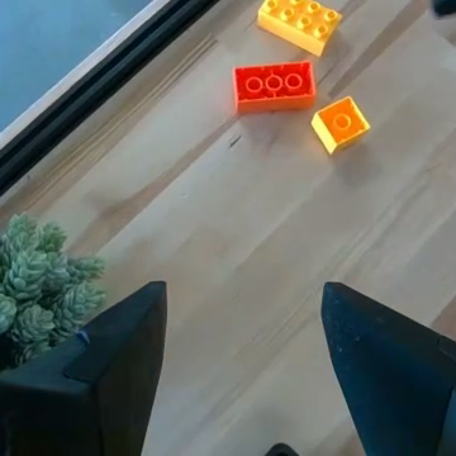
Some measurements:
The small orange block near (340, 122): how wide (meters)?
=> 0.038 meters
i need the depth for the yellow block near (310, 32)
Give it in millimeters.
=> 345 millimeters
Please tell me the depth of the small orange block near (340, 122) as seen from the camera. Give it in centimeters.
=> 32.8 centimeters
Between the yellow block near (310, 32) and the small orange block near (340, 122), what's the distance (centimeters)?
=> 8.5 centimeters
